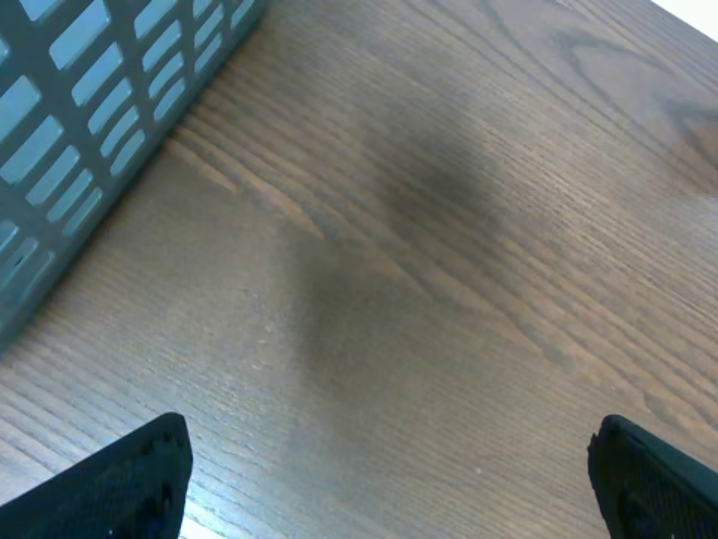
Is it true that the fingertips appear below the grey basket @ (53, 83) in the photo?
Yes.

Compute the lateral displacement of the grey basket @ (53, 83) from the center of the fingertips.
Approximately 4.2 in left.

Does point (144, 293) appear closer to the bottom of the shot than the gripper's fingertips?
No.

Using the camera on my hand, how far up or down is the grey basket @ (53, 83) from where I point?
2.3 in up.

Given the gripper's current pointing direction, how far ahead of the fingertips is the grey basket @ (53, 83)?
It's 3.8 in.

